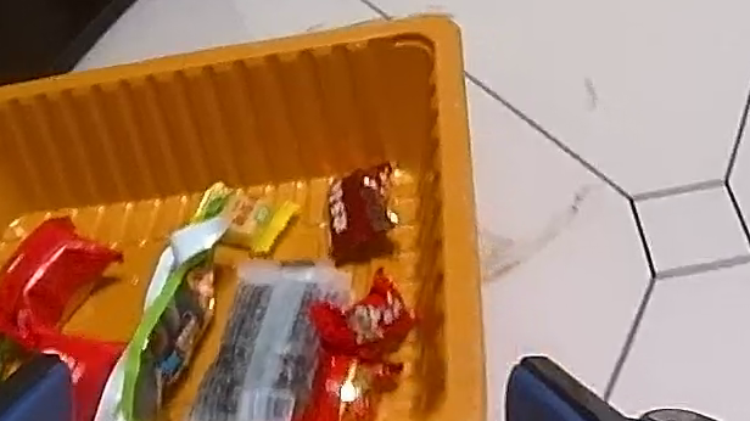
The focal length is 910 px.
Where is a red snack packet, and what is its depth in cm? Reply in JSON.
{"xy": [363, 220], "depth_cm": 39.0}
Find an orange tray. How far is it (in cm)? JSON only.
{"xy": [106, 149], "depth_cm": 44.6}
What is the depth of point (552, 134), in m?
0.421
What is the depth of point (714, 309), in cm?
32.5
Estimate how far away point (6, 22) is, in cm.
229.2
